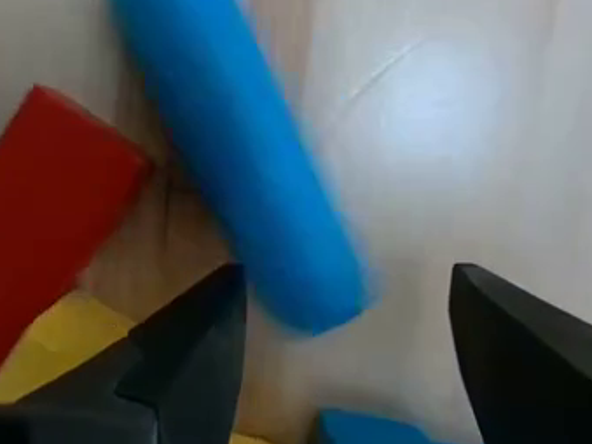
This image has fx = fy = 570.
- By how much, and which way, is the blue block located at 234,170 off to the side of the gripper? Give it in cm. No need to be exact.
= left by 2
